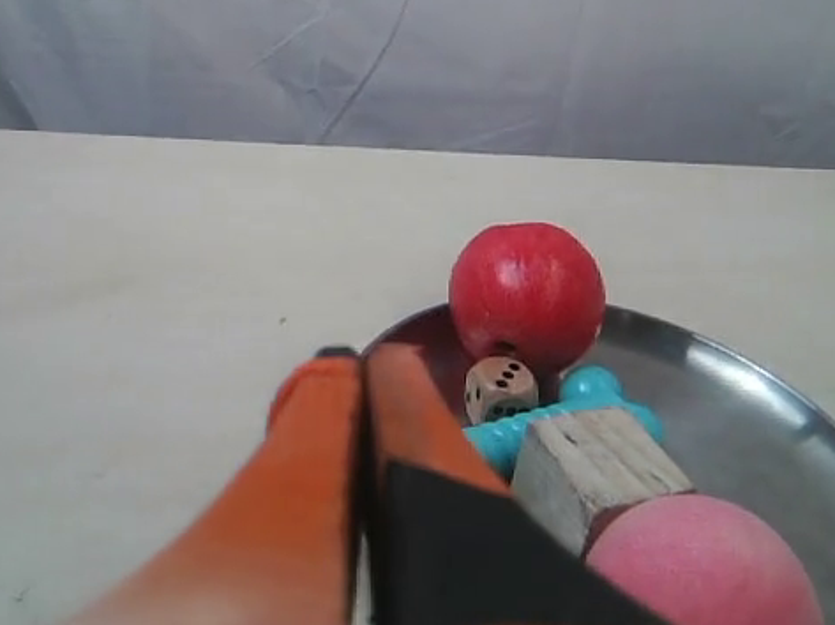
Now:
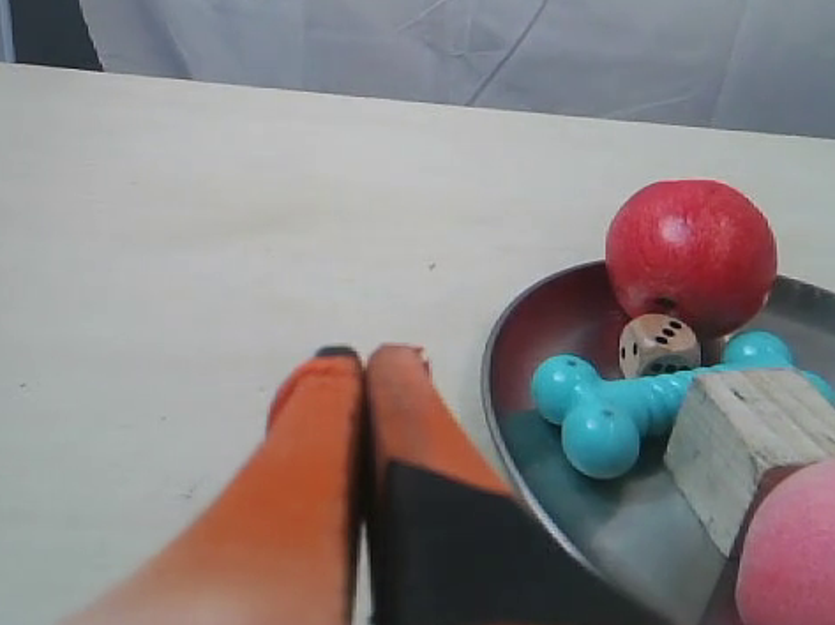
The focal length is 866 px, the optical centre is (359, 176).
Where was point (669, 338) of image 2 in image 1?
[509, 380]
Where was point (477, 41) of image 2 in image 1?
[327, 77]
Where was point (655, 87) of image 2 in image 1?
[499, 116]
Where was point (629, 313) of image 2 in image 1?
[473, 355]
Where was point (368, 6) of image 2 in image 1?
[215, 46]
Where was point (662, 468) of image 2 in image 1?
hidden
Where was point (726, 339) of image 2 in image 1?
[561, 376]
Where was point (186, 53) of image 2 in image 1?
[26, 100]
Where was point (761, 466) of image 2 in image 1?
[591, 510]
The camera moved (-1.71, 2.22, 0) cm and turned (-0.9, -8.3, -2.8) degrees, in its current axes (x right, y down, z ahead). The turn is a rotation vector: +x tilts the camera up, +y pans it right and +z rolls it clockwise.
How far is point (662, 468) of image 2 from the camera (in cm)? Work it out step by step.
Match in image 1: hidden, so can't triangulate
Depth by eye: about 37.7 cm
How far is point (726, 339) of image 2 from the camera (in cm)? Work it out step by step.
Match in image 1: (561, 376)
Lens distortion: small
Corrected for the turn = (561, 376) rotated by (0.9, 8.3, 2.8) degrees = (687, 384)
Disparity in y = 384 - 339 = 45 px
Pixels from centre = 384 - 176 = 208 px
Depth = (focal length * move down - pixels from centre * move ahead) / disparity = (866 * 2.22 - 208 * 0) / 45 = (1922.52 - 0) / 45 = 1922.52 / 45 = 42.7 cm
